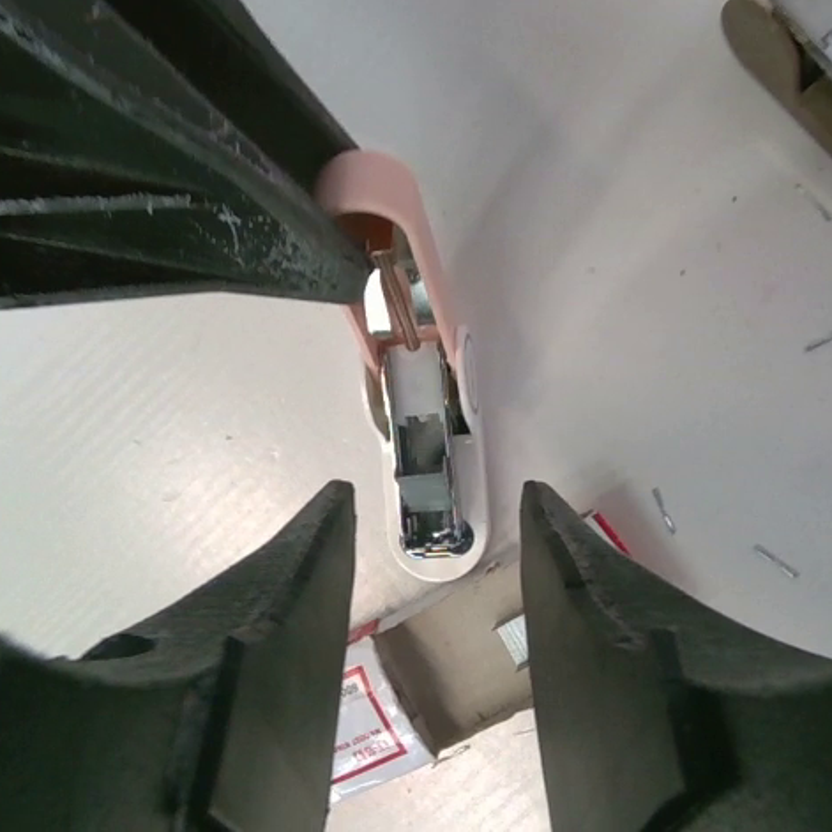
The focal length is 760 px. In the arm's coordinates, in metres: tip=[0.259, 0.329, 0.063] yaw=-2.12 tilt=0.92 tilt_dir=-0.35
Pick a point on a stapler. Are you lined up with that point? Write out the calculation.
Stapler: at (424, 426)
Going straight down, the gripper lands at: (490, 474)
Gap right in the picture ≈ -0.015 m
Gap up in the picture ≈ 0.013 m
Picture right, in the arm's axes = (cos(yaw), sin(yaw)) = (cos(-2.12), sin(-2.12)) = (-0.522, -0.853)
Picture up, in the arm's axes = (-sin(yaw), cos(yaw)) = (0.853, -0.522)
Move = gap right × picture right + gap up × picture up = -0.015 × (-0.522, -0.853) + 0.013 × (0.853, -0.522) = (0.019, 0.006) m
Goal = tip + move = (0.259, 0.329) + (0.019, 0.006) = (0.278, 0.335) m
Distance to move = √(0.019² + 0.006²) = 0.01992 m
Lined up (within 0.02 m)? 0.01992 < 0.02, so yes
